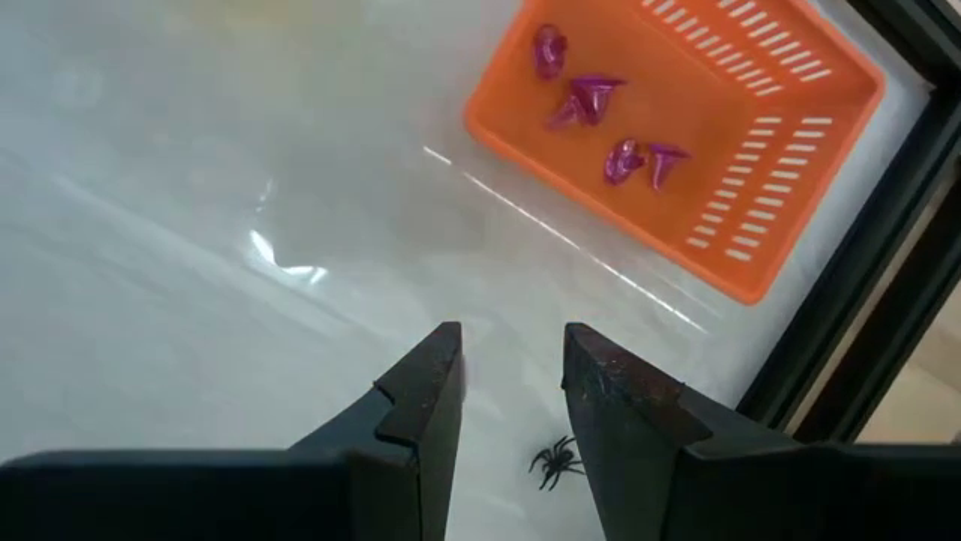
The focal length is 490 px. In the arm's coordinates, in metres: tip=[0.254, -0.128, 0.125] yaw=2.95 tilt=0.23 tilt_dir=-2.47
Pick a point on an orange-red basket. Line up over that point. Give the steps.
Orange-red basket: pixel (683, 137)
Where the gripper would land: (458, 256)
Error right in the image ≈ 0.116 m
Error up in the image ≈ 0.059 m
Image right, in the arm's axes = (cos(yaw), sin(yaw)) = (cos(2.95), sin(2.95)) = (-0.982, 0.190)
Image up, in the arm's axes = (-sin(yaw), cos(yaw)) = (-0.190, -0.982)
Move = error right × image right + error up × image up = 0.116 × (-0.982, 0.190) + 0.059 × (-0.190, -0.982) = (-0.125, -0.036) m
New position = tip + move = (0.254, -0.128) + (-0.125, -0.036) = (0.129, -0.164) m
Distance to move = √((-0.125)² + (-0.036)²) = 0.130 m
Lined up to begin with (within 0.02 m)? 0.130 ≥ 0.02, so no
